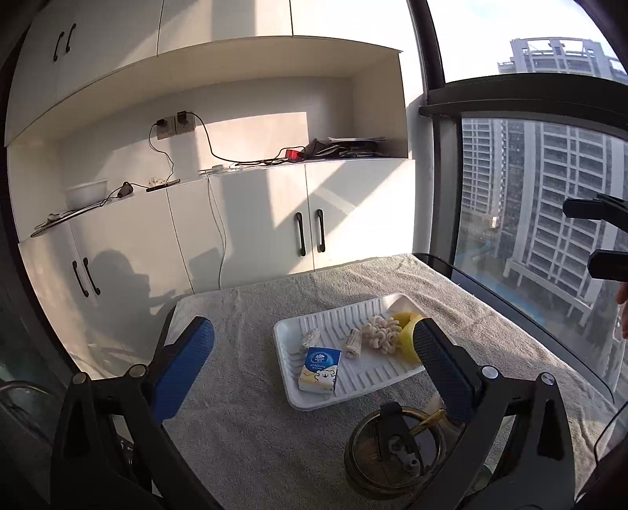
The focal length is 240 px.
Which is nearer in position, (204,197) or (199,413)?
(199,413)

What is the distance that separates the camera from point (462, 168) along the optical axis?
70.6cm

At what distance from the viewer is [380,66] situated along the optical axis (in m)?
0.705

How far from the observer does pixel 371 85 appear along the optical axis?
806 millimetres

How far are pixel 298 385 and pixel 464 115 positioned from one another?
2.820 ft

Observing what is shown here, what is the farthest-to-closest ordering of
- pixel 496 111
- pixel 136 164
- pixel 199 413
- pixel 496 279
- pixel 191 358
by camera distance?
pixel 136 164 → pixel 496 279 → pixel 496 111 → pixel 199 413 → pixel 191 358

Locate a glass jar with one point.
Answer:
[397,451]

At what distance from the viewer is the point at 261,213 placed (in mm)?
648

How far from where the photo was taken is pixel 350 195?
0.706m

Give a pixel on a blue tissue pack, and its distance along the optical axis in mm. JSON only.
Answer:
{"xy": [320, 370], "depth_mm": 324}

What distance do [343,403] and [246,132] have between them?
100.3 centimetres

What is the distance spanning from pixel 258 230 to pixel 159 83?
693mm

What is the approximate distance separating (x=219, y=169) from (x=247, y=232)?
0.280 m

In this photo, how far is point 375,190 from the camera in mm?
724

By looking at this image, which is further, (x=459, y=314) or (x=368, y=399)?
(x=459, y=314)

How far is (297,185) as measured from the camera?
2.136 feet

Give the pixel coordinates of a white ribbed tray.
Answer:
(377, 383)

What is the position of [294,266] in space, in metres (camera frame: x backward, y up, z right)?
(-0.734, -0.048, -0.052)

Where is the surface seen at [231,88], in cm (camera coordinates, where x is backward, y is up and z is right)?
(-82.1, 68.9, -34.1)

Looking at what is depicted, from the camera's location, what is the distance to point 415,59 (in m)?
0.605
